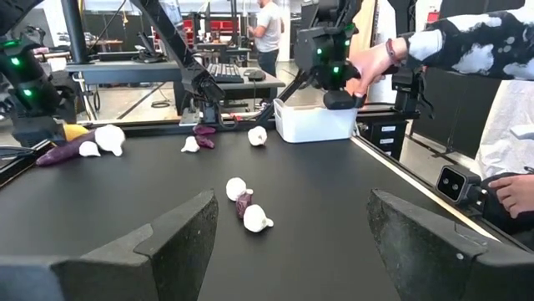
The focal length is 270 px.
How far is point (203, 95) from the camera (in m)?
0.70
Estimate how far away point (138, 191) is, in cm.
44.7
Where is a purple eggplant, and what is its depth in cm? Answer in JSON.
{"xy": [65, 151], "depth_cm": 56.4}
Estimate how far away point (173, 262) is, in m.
0.07
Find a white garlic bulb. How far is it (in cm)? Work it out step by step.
Position in the image: (256, 221)
Endpoints: (246, 209), (262, 228)
Span in the image = sqrt((262 - 246)^2 + (228 - 209)^2) = 25 px
Real span ≈ 3.2 cm
Depth = focal length * real span / span in the image = 270 * 3.2 / 25 = 34.6 cm
